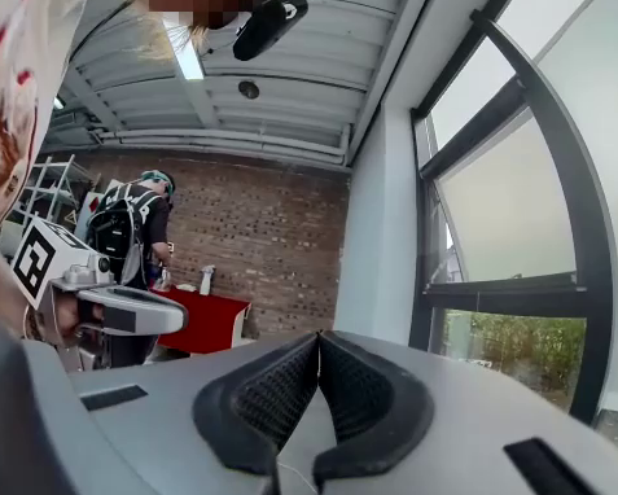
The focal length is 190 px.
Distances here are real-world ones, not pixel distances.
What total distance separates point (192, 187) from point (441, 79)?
2.853m

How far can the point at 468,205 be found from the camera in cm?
85.8

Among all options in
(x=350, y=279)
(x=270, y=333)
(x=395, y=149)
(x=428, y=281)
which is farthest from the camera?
(x=270, y=333)

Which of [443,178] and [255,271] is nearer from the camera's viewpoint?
[443,178]

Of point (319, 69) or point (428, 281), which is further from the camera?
point (319, 69)

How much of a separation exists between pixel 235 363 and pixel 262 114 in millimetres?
2641

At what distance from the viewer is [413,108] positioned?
130.6 cm

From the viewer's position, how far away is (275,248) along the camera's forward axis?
7.263 feet

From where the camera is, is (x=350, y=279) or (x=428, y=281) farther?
(x=350, y=279)

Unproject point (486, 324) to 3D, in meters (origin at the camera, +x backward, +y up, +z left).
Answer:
(-0.652, -0.366, -0.786)

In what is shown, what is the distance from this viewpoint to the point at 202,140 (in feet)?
6.848

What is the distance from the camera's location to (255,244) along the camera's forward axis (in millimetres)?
2207

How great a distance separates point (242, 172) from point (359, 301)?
81.01 inches

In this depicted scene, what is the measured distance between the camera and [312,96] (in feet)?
5.627

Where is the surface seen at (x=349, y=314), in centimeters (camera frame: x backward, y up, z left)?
(-155.6, -55.6, -32.6)

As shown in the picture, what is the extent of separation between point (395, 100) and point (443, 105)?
41.4cm

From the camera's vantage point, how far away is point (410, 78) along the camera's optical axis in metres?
1.042

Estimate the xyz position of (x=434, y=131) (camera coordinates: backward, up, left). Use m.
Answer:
(-1.196, 0.905, -0.983)

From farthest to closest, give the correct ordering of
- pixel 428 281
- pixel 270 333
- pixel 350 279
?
pixel 270 333, pixel 350 279, pixel 428 281

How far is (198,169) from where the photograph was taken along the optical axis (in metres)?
2.313

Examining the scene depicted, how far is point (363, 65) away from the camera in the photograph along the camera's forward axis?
1.269 metres

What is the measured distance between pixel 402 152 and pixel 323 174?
4.244 feet

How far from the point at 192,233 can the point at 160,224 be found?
1312 millimetres
